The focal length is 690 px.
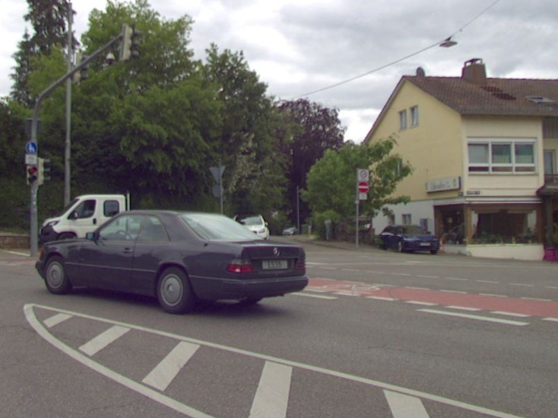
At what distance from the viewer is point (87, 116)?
28947mm

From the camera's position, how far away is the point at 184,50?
31.2 m

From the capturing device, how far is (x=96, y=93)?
2941 centimetres

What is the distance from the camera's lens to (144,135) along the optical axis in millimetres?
27422

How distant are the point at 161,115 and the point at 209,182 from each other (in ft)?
14.9

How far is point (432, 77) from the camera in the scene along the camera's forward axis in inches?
1674

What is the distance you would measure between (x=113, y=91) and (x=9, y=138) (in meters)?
5.20

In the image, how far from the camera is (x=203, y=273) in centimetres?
886

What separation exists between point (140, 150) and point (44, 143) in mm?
4023

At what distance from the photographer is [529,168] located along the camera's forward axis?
3763 centimetres

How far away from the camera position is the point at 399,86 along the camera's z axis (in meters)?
42.4

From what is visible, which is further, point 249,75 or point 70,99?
point 249,75

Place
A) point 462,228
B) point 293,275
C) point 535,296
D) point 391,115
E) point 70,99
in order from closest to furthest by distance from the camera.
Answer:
point 293,275 → point 535,296 → point 70,99 → point 462,228 → point 391,115

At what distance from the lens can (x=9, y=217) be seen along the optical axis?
26.8 metres

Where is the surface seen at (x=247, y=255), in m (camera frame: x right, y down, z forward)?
(-0.38, 0.53, 8.28)

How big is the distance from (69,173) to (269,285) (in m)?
21.6

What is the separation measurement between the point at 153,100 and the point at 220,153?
6.09m

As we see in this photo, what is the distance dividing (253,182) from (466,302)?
97.9ft

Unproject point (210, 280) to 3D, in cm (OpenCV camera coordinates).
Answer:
(-85, 86, 849)

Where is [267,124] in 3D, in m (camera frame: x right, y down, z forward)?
(-0.77, -5.17, 43.46)

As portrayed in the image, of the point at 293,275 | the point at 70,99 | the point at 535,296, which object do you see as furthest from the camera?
the point at 70,99

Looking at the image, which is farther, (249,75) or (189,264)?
(249,75)

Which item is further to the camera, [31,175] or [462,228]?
[462,228]
